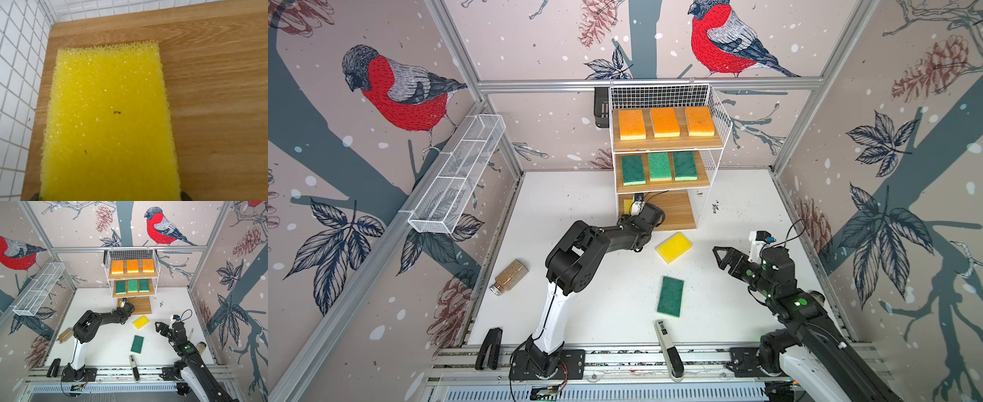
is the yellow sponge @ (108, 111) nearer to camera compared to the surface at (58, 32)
Yes
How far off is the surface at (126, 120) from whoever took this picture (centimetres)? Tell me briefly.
Around 9.8 centimeters.
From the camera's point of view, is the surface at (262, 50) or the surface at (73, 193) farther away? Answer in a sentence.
The surface at (262, 50) is farther.
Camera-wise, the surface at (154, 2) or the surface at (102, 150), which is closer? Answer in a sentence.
The surface at (102, 150) is closer to the camera.
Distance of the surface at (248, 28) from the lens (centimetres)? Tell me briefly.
14.9 centimeters.
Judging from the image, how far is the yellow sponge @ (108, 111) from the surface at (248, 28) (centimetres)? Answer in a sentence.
I get 12.3 centimeters.
